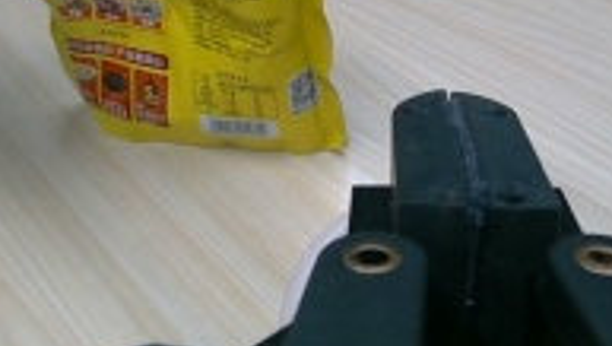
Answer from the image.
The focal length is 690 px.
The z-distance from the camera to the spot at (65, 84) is 366 millimeters.
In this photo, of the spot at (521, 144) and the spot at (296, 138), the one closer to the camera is the spot at (521, 144).
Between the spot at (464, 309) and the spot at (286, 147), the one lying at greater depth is the spot at (286, 147).
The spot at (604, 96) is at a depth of 335 millimeters.
